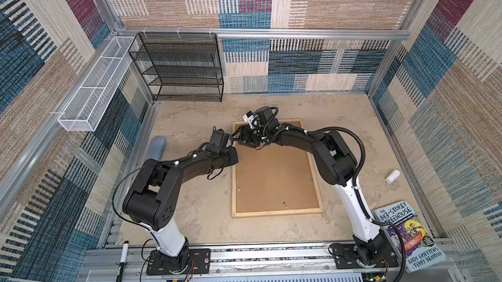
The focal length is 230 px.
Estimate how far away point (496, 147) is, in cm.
62.4
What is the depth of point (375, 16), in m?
0.950
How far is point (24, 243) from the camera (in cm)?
56.5
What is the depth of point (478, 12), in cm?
66.3
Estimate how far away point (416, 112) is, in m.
0.932
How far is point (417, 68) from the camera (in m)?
0.919
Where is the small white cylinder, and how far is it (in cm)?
(395, 174), 90.9 cm
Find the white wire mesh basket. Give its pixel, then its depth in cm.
(86, 109), 72.0 cm
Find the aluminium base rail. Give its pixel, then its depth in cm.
(99, 269), 73.9 cm
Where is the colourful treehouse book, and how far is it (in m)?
(421, 250), 0.744 m
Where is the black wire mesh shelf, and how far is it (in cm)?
(175, 67), 113.0 cm
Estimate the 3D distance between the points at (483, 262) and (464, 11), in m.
0.761
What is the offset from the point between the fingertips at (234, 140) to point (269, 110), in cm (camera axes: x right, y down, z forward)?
14.1, -12.5, -14.0
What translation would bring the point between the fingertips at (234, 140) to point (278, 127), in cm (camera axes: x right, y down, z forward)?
17.2, -6.4, -16.6
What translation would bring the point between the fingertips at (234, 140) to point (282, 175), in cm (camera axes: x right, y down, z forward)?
20.3, 13.8, -6.3
